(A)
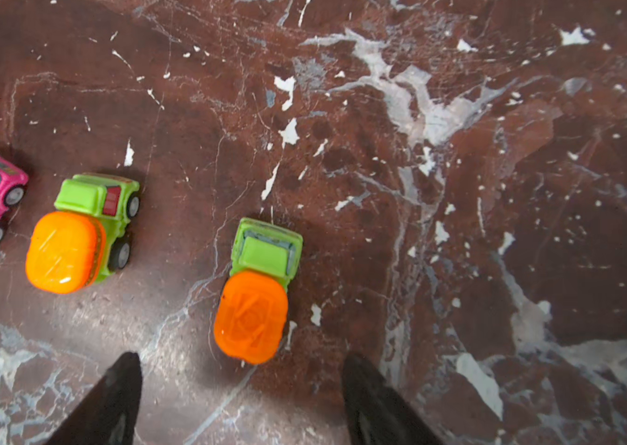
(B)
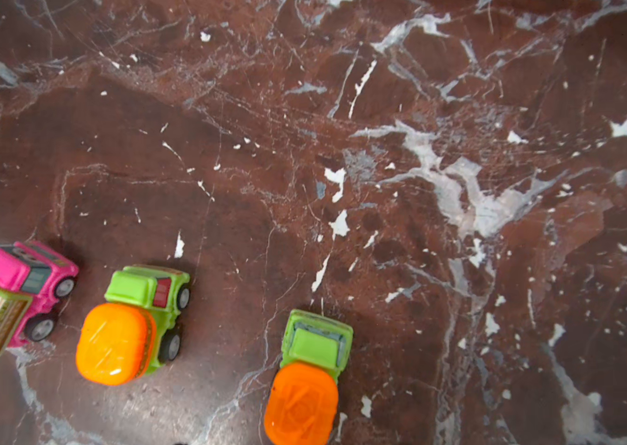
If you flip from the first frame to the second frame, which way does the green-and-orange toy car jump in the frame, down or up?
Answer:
down
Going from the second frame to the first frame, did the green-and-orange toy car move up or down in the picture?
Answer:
up
